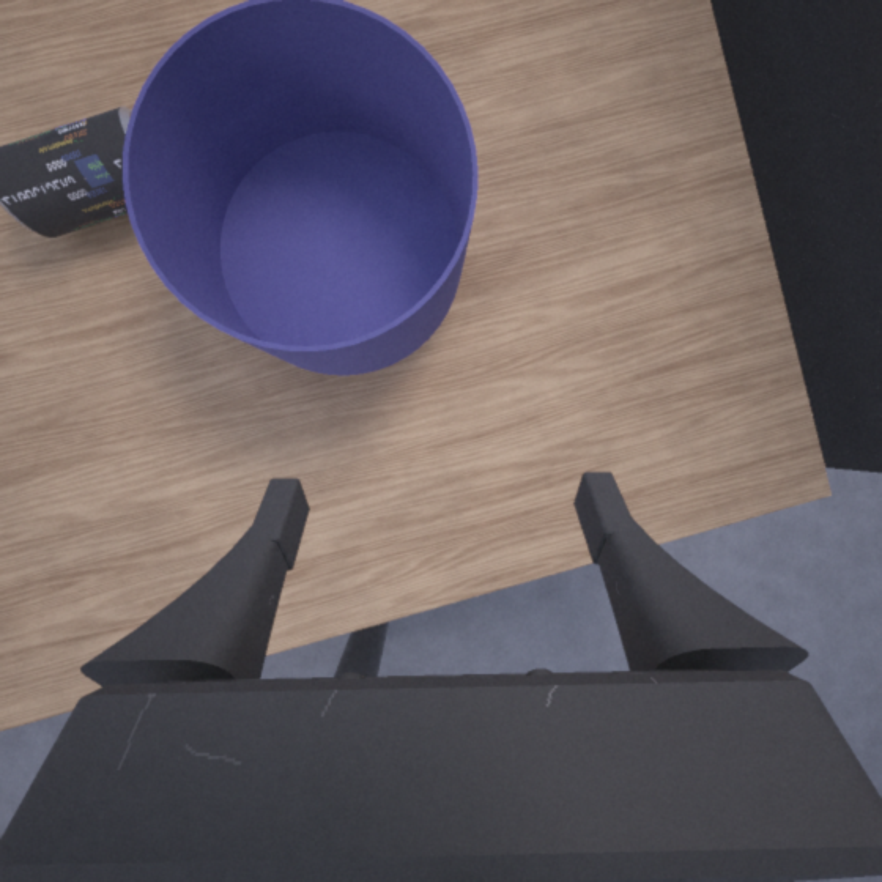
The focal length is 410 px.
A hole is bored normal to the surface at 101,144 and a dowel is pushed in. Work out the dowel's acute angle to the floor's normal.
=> 12°
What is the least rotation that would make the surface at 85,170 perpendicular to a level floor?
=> 56°
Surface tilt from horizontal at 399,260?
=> 0°
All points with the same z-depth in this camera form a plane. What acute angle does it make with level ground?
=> 2°
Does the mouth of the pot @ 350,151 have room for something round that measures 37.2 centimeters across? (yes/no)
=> No
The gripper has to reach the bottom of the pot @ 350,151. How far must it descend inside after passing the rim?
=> 11.8 centimeters
